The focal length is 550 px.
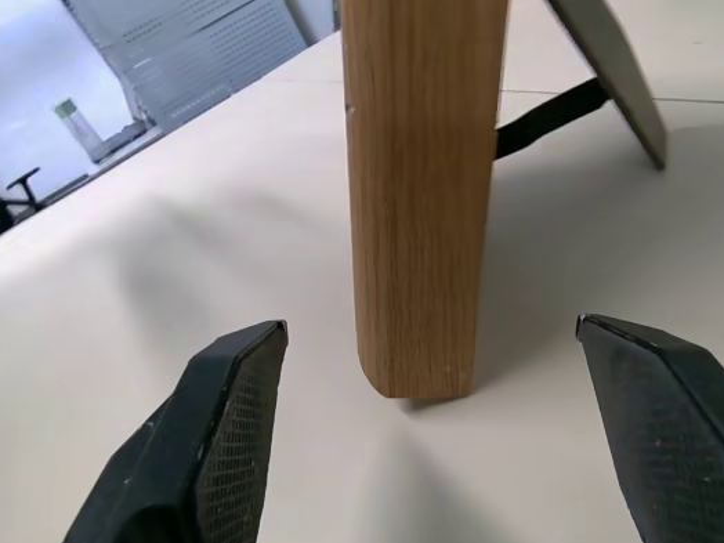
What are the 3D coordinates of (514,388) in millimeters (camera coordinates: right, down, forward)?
(43, 33, 151)

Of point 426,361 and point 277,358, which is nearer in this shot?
point 277,358

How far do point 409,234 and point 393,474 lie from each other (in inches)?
2.59

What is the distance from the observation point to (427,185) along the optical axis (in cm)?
12.4

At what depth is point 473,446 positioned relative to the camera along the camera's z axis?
142 mm

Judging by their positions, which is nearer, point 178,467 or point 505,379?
point 178,467

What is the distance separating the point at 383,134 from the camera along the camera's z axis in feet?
0.391

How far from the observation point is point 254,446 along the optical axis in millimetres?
78

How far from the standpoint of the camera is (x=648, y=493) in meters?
0.075

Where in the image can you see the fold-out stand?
(594, 44)

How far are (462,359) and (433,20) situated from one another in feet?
0.277

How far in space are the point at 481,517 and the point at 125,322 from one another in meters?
0.244

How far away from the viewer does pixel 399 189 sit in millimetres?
124

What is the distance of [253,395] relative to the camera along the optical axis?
8.0 centimetres

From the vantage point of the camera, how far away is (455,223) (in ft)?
0.422

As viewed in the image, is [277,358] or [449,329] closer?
[277,358]

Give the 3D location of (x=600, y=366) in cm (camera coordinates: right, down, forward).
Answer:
(4.2, 1.7, 9.3)

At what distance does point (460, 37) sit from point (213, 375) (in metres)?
0.082
